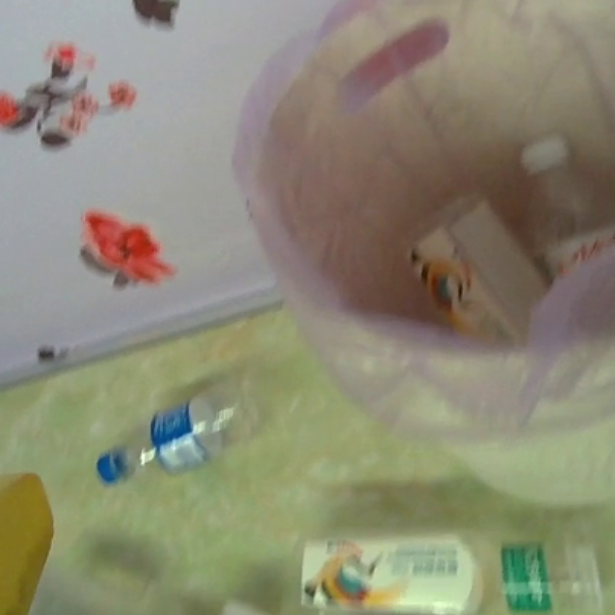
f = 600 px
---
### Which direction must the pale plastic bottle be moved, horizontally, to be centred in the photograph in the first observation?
Right.

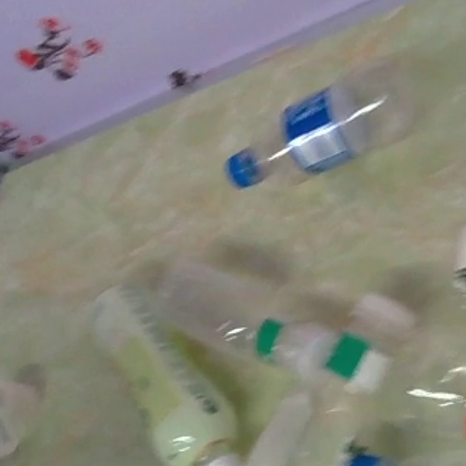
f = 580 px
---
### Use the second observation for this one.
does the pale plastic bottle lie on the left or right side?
Right.

